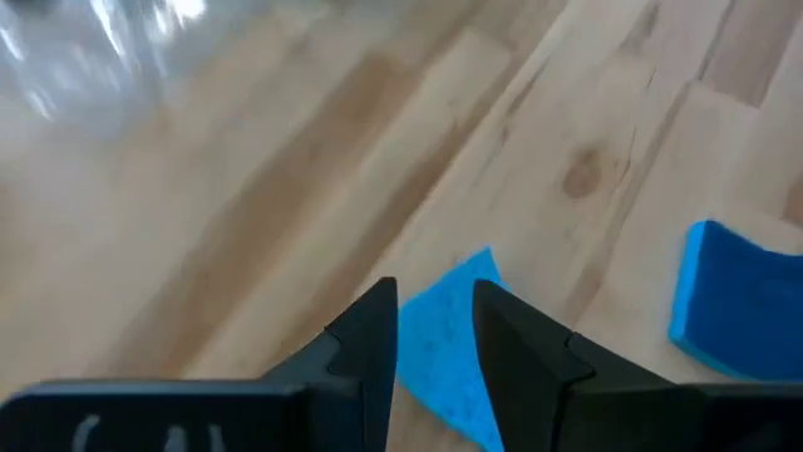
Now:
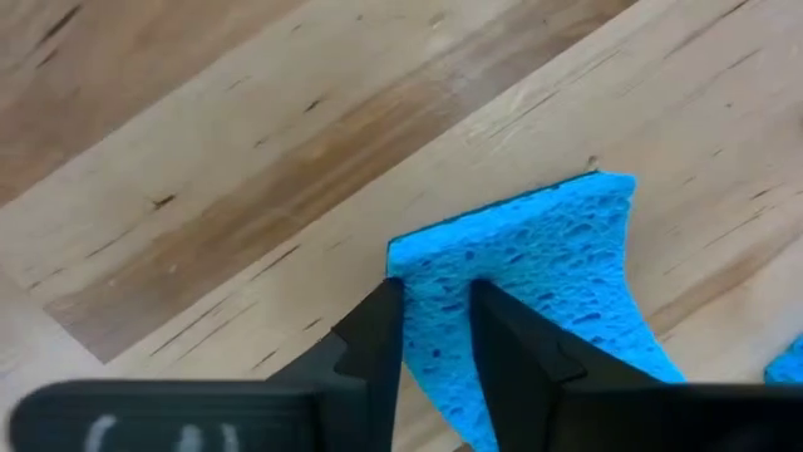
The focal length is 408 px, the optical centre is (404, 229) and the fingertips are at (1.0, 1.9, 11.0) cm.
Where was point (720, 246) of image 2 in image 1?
[567, 271]
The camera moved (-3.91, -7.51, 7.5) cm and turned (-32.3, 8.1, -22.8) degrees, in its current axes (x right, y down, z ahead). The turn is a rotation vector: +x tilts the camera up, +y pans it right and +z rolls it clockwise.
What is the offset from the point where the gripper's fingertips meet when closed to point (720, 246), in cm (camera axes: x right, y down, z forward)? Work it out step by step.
In image 1: (567, 271)
Lens distortion: small
Corrected for the turn = (567, 271) rotated by (32.3, -8.1, 22.8) degrees = (529, 90)
Shift in x = 529 - 720 = -191 px
Pixels from centre = 529 - 404 = 125 px
Depth = (focal length · move right - pixels from centre · move ahead) / shift = (408 · (-3.91) - 125 · 7.5) / (-191) = (-1595.28 - 937.5) / (-191) = -2532.78 / (-191) = 13.3 cm
Right of the camera ≈ 10.5 cm
Down from the camera ≈ 0.6 cm
From the fingertips = (right, down, depth) - fingertips = (10.5, 0.6, 13.3) - (1.0, 1.9, 11.0) = (9.5, -1.3, 2.3) cm
Between the fingers? no
